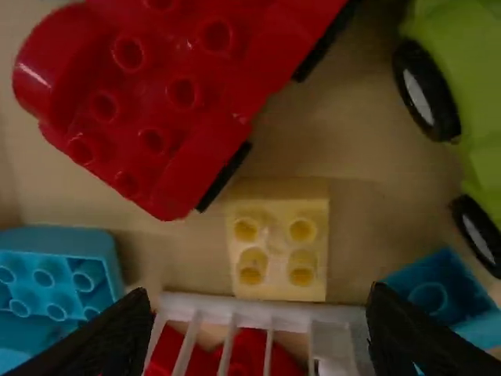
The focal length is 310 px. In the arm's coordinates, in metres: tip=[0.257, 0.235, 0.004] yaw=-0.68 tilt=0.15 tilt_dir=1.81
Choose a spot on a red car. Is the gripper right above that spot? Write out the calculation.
Red car: at (181, 102)
Going straight down, the gripper lands at: (260, 289)
Gap right in the image ≈ -0.020 m
Gap up in the image ≈ 0.060 m
Image right, in the arm's axes = (cos(yaw), sin(yaw)) = (cos(-0.68), sin(-0.68)) = (0.778, -0.629)
Image up, in the arm's axes = (-sin(yaw), cos(yaw)) = (0.629, 0.778)
Move = gap right * image right + gap up * image up = -0.020 * (0.778, -0.629) + 0.060 * (0.629, 0.778) = (0.022, 0.059) m
Goal = tip + move = (0.257, 0.235) + (0.022, 0.059) = (0.279, 0.294) m
Distance to move = sqrt(0.022^2 + 0.059^2) = 0.063 m
Lined up (within 0.02 m)? 0.063 >= 0.02, so no
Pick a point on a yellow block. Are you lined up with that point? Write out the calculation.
Yellow block: at (278, 239)
Going straight down, the gripper lands at: (260, 289)
Gap right in the image ≈ 0.005 m
Gap up in the image ≈ 0.019 m
Image right, in the arm's axes = (cos(yaw), sin(yaw)) = (cos(-0.68), sin(-0.68)) = (0.778, -0.629)
Image up, in the arm's axes = (-sin(yaw), cos(yaw)) = (0.629, 0.778)
Move = gap right * image right + gap up * image up = 0.005 * (0.778, -0.629) + 0.019 * (0.629, 0.778) = (0.016, 0.012) m
Goal = tip + move = (0.257, 0.235) + (0.016, 0.012) = (0.273, 0.247) m
Distance to move = sqrt(0.016^2 + 0.012^2) = 0.02000 m
Lined up (within 0.02 m)? 0.02000 >= 0.02, so no
